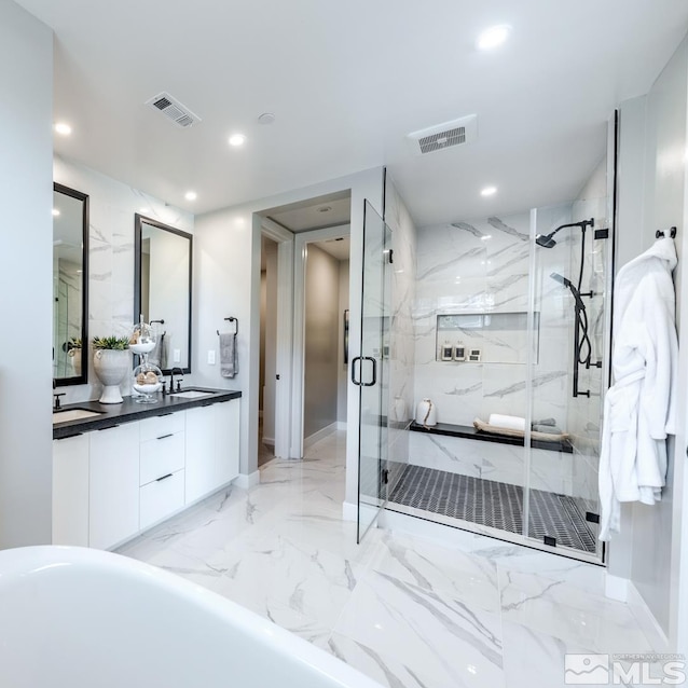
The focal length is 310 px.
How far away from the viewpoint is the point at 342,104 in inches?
65.9

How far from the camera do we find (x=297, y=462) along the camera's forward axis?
3530 millimetres

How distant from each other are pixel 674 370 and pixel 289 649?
5.84ft

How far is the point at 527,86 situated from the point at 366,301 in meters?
1.40

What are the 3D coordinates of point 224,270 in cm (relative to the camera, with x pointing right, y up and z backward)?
(-113, 70, -297)

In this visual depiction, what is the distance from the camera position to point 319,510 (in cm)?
249

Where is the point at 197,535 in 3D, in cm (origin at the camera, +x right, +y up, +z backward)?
(-100, -131, -215)

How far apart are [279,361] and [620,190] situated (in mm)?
3136

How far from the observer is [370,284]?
7.47 feet

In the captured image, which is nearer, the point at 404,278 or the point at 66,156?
the point at 66,156

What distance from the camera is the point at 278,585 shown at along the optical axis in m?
1.70

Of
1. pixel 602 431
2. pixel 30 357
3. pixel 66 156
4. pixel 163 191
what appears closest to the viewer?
pixel 30 357

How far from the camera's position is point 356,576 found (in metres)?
1.78

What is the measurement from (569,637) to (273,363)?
10.8 ft

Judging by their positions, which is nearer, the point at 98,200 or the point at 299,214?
the point at 98,200

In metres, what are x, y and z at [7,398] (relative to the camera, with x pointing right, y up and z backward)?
(-1.26, -0.20, -1.16)

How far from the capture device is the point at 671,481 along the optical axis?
1339 millimetres

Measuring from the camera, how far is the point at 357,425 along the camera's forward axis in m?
2.38

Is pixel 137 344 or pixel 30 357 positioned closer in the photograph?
pixel 30 357

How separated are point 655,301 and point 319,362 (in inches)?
133

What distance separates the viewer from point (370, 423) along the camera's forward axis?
2.28m

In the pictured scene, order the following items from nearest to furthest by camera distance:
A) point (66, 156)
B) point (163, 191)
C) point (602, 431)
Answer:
point (602, 431) < point (66, 156) < point (163, 191)

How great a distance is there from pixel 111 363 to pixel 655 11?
3.36 metres
